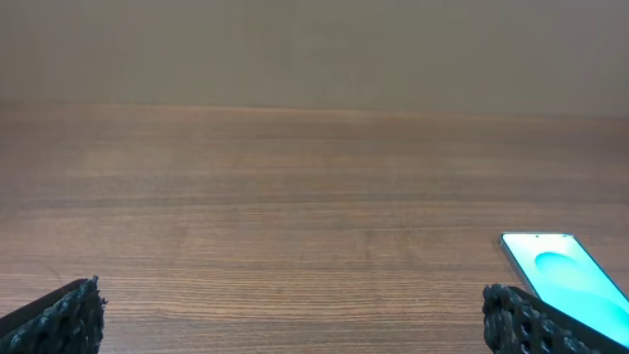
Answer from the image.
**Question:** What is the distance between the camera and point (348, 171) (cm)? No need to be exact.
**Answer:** 48

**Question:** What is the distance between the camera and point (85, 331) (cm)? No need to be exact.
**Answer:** 9

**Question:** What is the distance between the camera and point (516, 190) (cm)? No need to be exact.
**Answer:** 47

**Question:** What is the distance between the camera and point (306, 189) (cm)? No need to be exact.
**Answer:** 45

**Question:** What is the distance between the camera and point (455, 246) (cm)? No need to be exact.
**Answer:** 38

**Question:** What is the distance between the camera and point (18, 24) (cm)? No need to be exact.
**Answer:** 55

